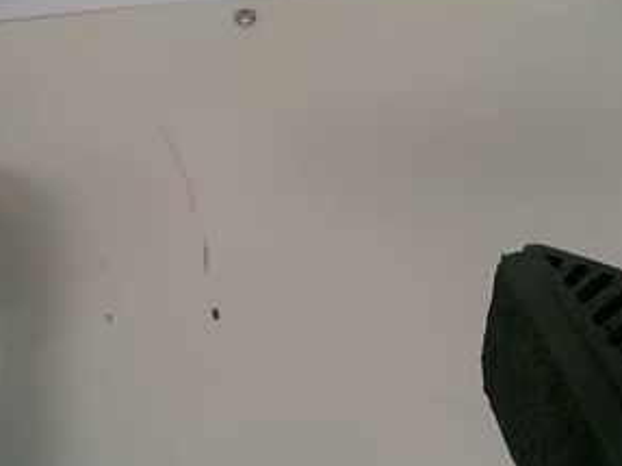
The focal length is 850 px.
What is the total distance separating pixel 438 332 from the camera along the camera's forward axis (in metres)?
0.47

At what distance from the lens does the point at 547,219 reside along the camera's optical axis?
0.50 metres

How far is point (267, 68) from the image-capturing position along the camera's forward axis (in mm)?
540

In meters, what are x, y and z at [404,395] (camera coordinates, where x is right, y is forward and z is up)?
(0.048, 0.451, -0.084)

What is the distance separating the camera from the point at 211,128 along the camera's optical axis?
516 mm

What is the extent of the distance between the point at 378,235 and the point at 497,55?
0.15m

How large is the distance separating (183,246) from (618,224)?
251 millimetres

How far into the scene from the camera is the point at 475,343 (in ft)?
1.53

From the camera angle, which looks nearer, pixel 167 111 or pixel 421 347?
pixel 421 347

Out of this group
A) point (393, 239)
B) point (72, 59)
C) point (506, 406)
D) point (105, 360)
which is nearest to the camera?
point (506, 406)

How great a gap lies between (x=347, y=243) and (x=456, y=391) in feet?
0.33

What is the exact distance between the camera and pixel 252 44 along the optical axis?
21.53 inches

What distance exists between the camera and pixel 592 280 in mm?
106

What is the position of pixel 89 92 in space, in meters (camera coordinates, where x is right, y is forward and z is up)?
(-0.140, 0.524, 0.089)

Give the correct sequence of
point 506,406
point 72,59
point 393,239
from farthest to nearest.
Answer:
point 72,59, point 393,239, point 506,406

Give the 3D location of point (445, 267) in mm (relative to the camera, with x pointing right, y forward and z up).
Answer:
(75, 485, -19)

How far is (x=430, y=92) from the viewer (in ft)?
1.76

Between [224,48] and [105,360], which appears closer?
[105,360]

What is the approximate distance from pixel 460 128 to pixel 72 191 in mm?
238

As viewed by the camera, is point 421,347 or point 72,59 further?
point 72,59

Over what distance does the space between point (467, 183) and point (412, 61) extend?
93 mm

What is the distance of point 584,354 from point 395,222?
0.40 meters

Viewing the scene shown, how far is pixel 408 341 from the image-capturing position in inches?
18.29
